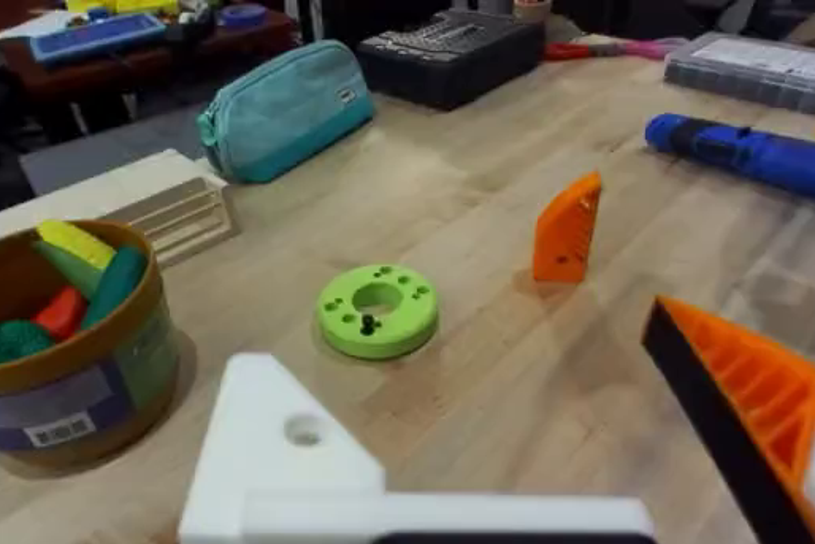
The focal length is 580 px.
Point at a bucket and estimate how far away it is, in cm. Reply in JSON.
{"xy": [59, 405], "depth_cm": 30.8}
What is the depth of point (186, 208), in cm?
51.6
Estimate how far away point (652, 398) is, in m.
0.363
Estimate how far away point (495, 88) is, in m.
0.779
